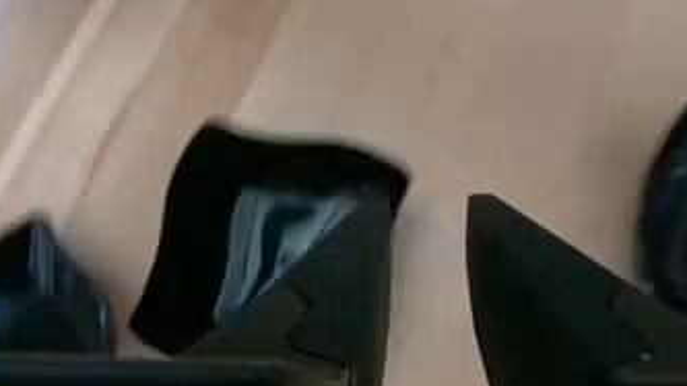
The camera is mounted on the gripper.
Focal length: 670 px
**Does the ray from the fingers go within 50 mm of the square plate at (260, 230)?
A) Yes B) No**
B

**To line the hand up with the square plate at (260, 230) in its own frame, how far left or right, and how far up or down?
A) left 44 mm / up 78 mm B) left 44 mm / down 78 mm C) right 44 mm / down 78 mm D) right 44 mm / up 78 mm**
B

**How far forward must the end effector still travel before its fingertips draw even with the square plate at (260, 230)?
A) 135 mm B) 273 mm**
A

